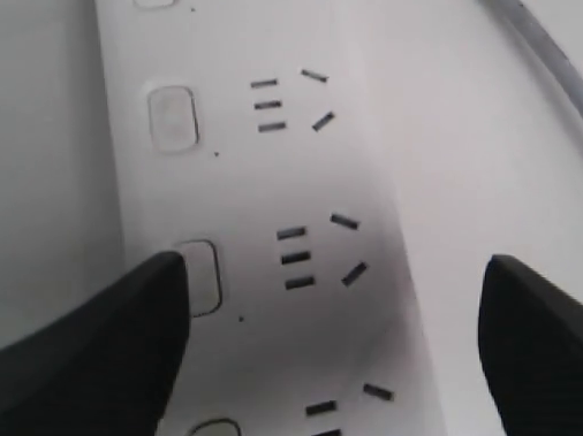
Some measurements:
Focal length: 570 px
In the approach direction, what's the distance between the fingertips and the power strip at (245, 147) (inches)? Looks like 1.8 in.
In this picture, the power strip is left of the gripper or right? Left, I think.
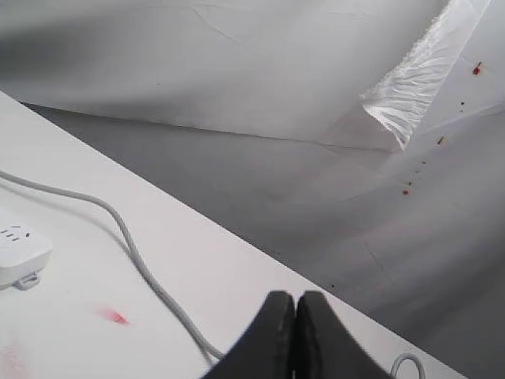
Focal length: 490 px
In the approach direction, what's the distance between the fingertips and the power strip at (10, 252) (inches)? Looks like 11.1 in.
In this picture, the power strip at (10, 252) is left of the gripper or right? Left, I think.
